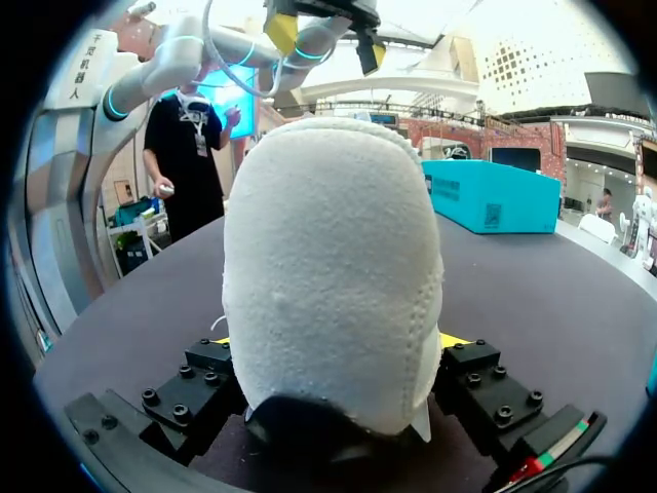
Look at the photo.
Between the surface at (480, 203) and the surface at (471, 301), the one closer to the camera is the surface at (471, 301).
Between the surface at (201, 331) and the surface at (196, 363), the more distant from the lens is the surface at (201, 331).
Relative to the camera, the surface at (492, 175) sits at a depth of 312 mm.
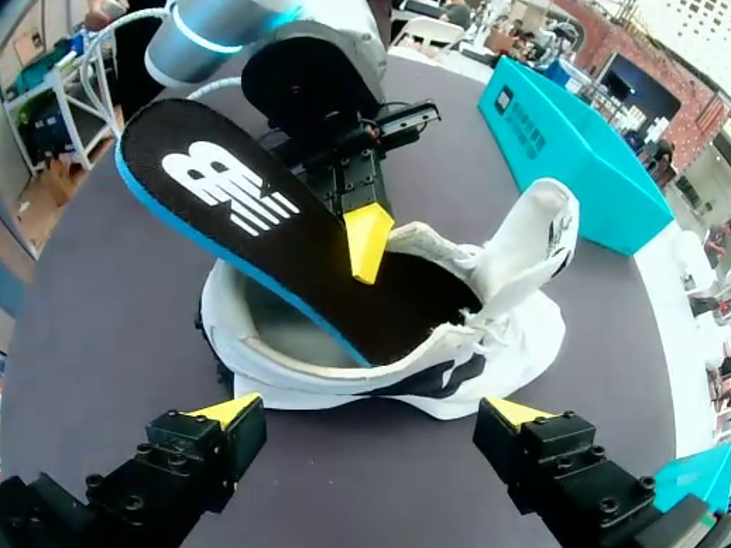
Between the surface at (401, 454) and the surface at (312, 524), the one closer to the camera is the surface at (312, 524).
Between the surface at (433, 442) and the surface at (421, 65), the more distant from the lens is the surface at (421, 65).
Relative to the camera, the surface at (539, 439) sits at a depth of 62 mm.
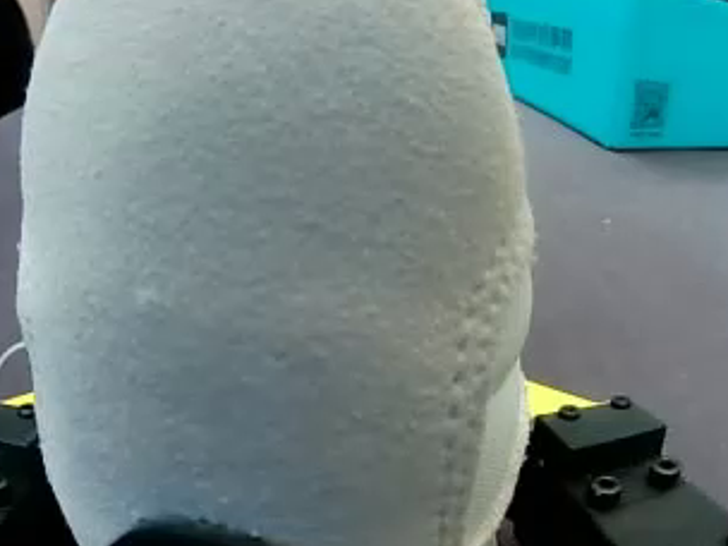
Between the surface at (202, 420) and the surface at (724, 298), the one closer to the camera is the surface at (202, 420).
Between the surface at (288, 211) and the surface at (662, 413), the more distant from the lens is the surface at (662, 413).
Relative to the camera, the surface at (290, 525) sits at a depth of 48 mm.
